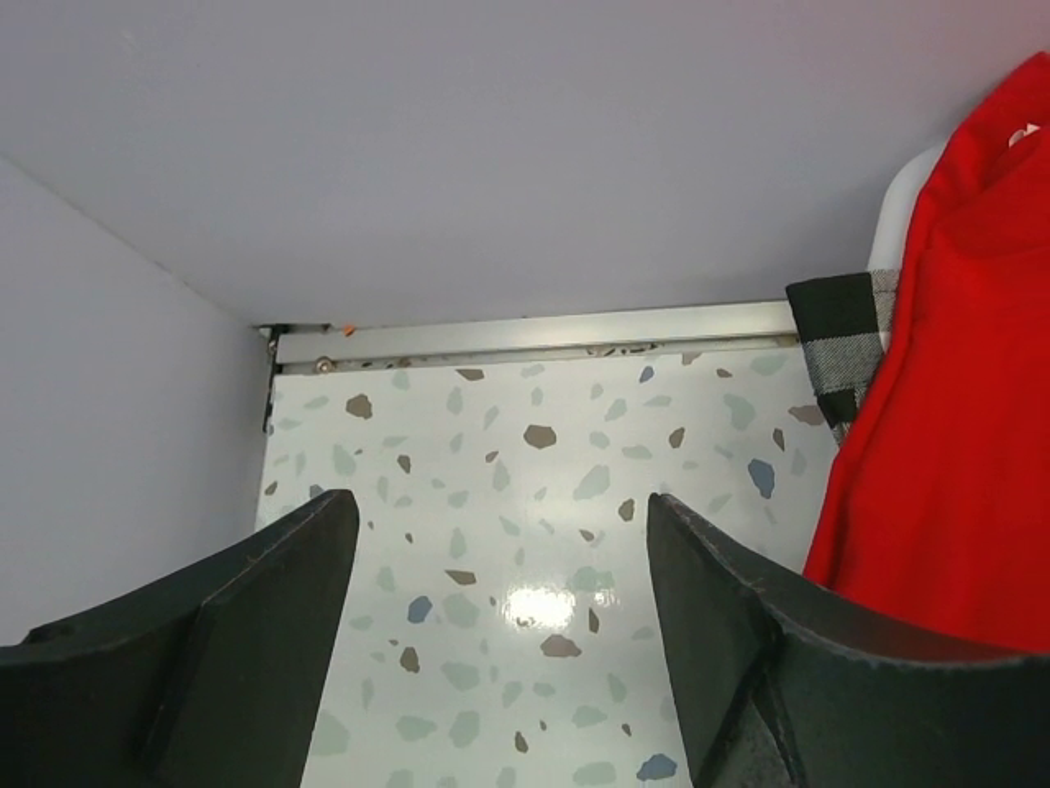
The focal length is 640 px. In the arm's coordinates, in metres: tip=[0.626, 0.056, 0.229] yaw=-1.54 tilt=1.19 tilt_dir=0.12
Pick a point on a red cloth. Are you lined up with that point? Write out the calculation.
Red cloth: pixel (935, 517)
Spot straight below the gripper: (597, 573)
Gap right in the image ≈ 0.126 m
Gap up in the image ≈ 0.007 m
Image right, in the arm's axes = (cos(yaw), sin(yaw)) = (cos(-1.54), sin(-1.54)) = (0.031, -1.000)
Image up, in the arm's axes = (-sin(yaw), cos(yaw)) = (1.000, 0.031)
Move = gap right × image right + gap up × image up = 0.126 × (0.031, -1.000) + 0.007 × (1.000, 0.031) = (0.011, -0.126) m
Target = tip + move = (0.626, 0.056) + (0.011, -0.126) = (0.637, -0.070) m
Distance to move = √(0.011² + (-0.126)²) = 0.126 m
Lined up (within 0.02 m)? 0.126 ≥ 0.02, so no
